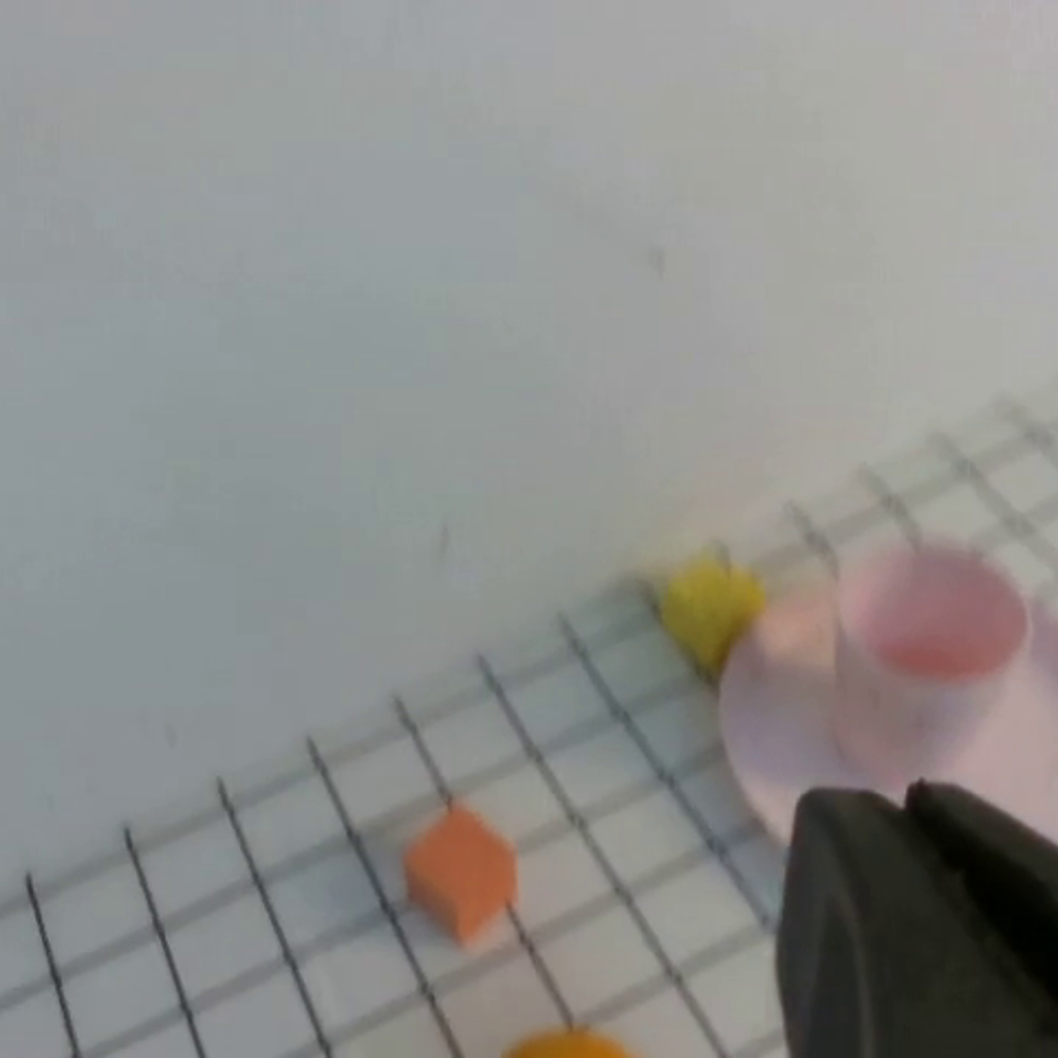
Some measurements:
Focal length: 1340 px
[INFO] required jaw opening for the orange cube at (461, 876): 4.6 centimetres
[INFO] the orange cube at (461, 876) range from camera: 57.7 centimetres
